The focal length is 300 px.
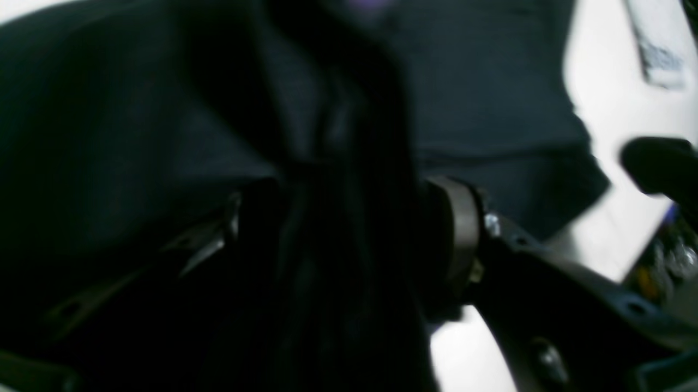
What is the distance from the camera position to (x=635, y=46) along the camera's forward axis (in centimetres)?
39.5

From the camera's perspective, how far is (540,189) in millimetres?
201

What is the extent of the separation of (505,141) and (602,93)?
10.17 inches

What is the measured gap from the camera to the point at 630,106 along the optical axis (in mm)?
365

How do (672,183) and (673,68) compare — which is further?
(673,68)

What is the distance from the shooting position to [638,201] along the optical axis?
0.33 meters

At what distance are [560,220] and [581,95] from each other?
0.18 meters

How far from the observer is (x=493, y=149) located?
0.577 feet

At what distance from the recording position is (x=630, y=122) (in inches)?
14.22

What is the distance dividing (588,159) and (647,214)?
0.21 meters

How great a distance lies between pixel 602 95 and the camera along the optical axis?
332mm

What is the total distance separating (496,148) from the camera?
177 millimetres

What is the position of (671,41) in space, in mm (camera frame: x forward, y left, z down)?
(412, -452, -227)

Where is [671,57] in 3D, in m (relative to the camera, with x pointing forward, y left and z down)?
(0.415, -0.455, -0.204)

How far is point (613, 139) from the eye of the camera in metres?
0.34

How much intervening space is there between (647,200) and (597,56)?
17.9 cm

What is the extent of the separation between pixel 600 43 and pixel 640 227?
219mm

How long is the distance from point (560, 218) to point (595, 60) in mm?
240

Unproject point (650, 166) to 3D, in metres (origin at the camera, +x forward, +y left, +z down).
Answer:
(0.186, -0.188, -0.021)
